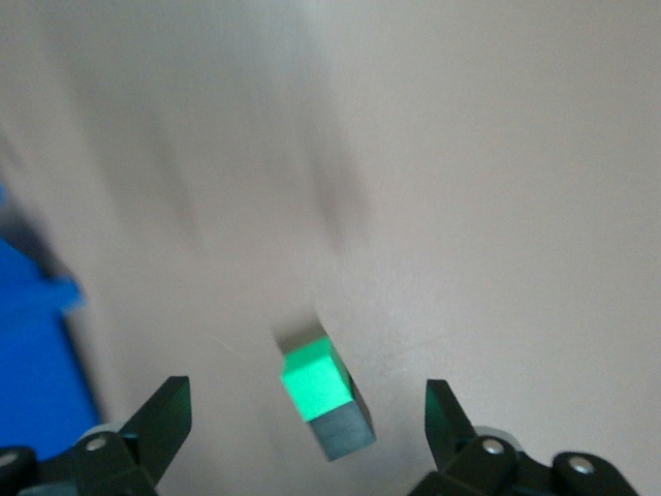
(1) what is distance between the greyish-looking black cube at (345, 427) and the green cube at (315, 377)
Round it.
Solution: Close to 5 centimeters.
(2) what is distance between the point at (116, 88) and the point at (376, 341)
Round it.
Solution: Close to 25 centimeters.
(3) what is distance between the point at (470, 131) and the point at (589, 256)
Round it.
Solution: Close to 12 centimeters.
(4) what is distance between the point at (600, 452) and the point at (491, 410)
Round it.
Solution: Close to 9 centimeters.
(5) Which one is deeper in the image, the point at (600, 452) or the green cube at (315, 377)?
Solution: Farther: the point at (600, 452)
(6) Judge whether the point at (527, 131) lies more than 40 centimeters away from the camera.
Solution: no
